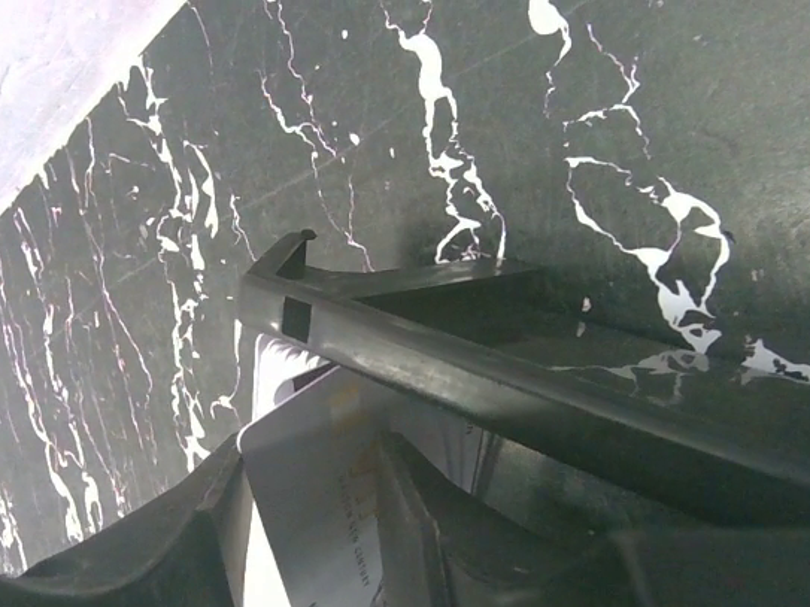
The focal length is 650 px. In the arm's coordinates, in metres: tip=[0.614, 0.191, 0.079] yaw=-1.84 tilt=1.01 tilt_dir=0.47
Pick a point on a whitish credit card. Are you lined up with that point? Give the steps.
Whitish credit card: at (322, 558)
Where the gripper would land if lowered straight down: (455, 402)
Error right in the image ≈ 0.007 m, ignoring height (the point only appears left of the landing spot because of the viewpoint)
Error up in the image ≈ -0.024 m
Image right, in the arm's axes = (cos(yaw), sin(yaw)) = (cos(-1.84), sin(-1.84)) = (-0.266, -0.964)
Image up, in the arm's axes = (-sin(yaw), cos(yaw)) = (0.964, -0.266)
Move = error right × image right + error up × image up = 0.007 × (-0.266, -0.964) + (-0.024) × (0.964, -0.266) = (-0.025, 0.000) m
New position = tip + move = (0.614, 0.191) + (-0.025, 0.000) = (0.589, 0.191) m
Distance to move = √((-0.025)² + 0.000²) = 0.025 m
Lined up (within 0.02 m)? 0.025 ≥ 0.02, so no
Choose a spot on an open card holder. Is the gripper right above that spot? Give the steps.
Open card holder: at (467, 358)
Where the gripper would land if lowered straight down: (455, 402)
Error right in the image ≈ 0.049 m
Error up in the image ≈ 0.029 m
Image right, in the arm's axes = (cos(yaw), sin(yaw)) = (cos(-1.84), sin(-1.84)) = (-0.266, -0.964)
Image up, in the arm's axes = (-sin(yaw), cos(yaw)) = (0.964, -0.266)
Move = error right × image right + error up × image up = 0.049 × (-0.266, -0.964) + 0.029 × (0.964, -0.266) = (0.015, -0.055) m
New position = tip + move = (0.614, 0.191) + (0.015, -0.055) = (0.629, 0.136) m
Distance to move = √(0.015² + (-0.055)²) = 0.057 m
Lined up (within 0.02 m)? 0.057 ≥ 0.02, so no
